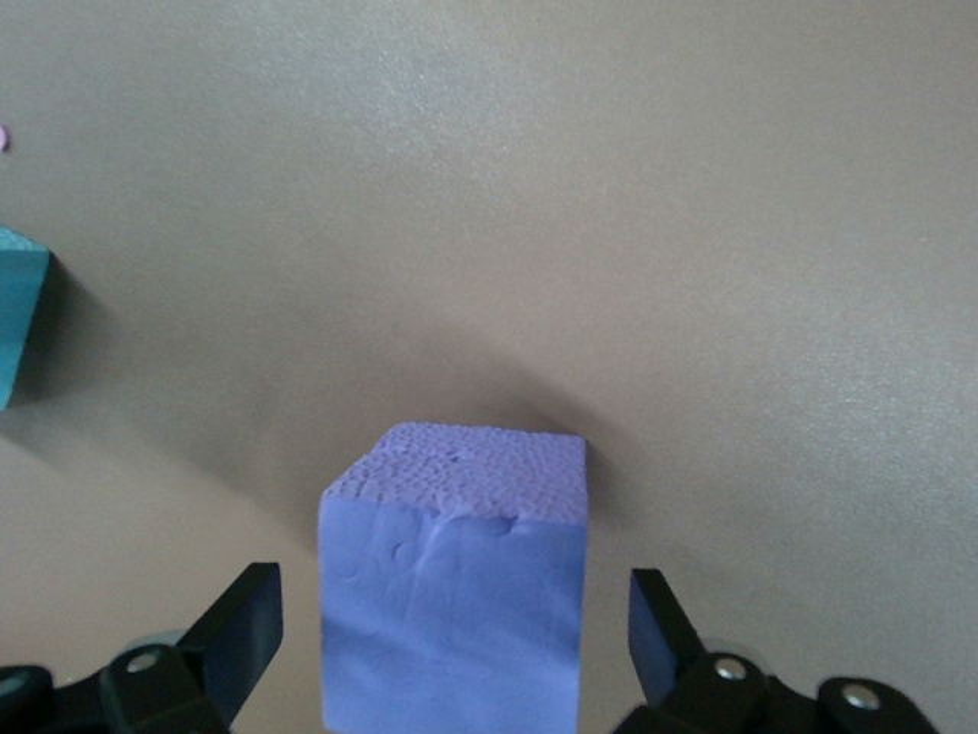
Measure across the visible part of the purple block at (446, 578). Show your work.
True span ≈ 5.8 cm
Edges: (321, 578), (582, 578)
Span in pixels = 582 - 321 = 261 px
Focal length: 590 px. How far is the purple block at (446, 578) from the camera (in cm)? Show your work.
Distance from the camera = focal length · true span / span in pixels = 590 · 5.8 / 261 = 13.1 cm
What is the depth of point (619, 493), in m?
0.179
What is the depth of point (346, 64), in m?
0.167
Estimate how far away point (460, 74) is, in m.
0.163
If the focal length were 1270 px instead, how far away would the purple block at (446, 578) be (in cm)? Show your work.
Distance from the camera = focal length · true span / span in pixels = 1270 · 5.8 / 261 = 28.2 cm
